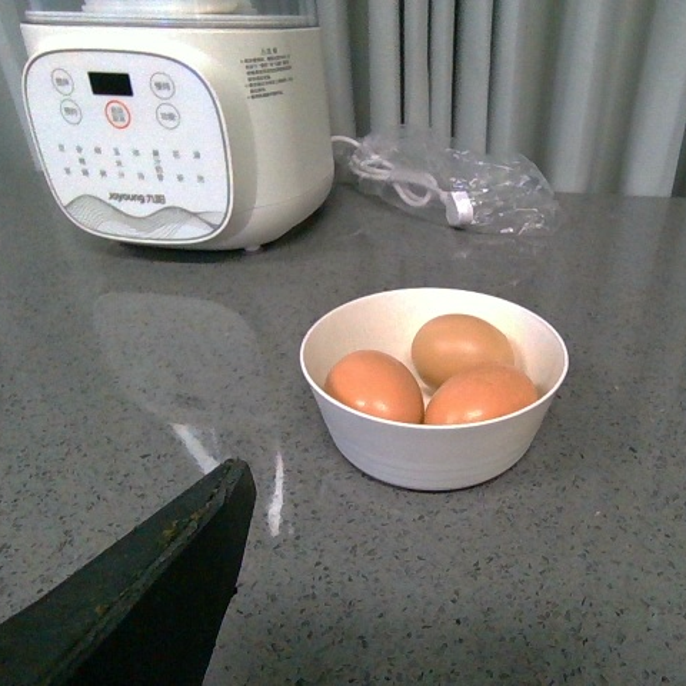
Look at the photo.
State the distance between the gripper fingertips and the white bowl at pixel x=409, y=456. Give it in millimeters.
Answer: The fingertips are 121 mm from the white bowl at pixel x=409, y=456.
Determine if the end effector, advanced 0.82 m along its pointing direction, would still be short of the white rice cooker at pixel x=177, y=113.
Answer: No
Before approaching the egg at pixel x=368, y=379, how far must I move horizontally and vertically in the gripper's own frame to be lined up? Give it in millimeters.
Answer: Aligning the claw with the egg at pixel x=368, y=379 in the gripper frame takes 34 mm to the left and 63 mm down.
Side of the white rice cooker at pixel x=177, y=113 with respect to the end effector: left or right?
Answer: I'm going with left.
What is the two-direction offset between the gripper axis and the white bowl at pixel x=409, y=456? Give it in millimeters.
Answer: The alignment correction needed for the white bowl at pixel x=409, y=456 in the gripper's frame is 16 mm to the left and 75 mm down.
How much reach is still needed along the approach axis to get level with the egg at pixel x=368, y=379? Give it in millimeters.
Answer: Approximately 128 mm.
